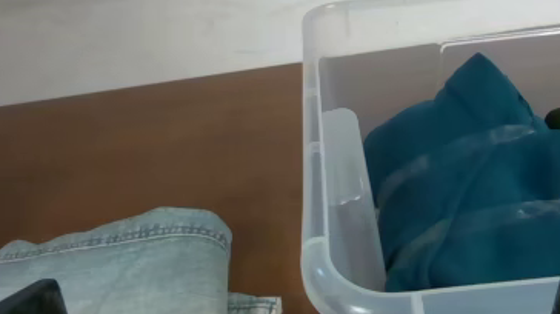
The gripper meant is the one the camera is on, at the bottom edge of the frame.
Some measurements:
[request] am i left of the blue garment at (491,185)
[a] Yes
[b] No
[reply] a
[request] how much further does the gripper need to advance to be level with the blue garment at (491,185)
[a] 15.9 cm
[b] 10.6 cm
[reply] a
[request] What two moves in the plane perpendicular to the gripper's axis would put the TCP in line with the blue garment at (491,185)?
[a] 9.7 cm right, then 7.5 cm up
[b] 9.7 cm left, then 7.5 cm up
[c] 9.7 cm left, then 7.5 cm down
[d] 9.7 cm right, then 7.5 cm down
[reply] d
